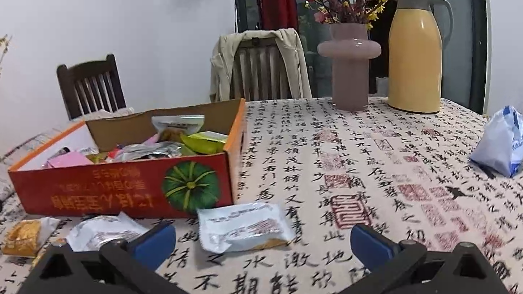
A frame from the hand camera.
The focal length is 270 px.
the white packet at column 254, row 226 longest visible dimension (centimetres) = 7.9
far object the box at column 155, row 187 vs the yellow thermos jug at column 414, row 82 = yellow thermos jug
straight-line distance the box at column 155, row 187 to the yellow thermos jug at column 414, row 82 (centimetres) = 56.8
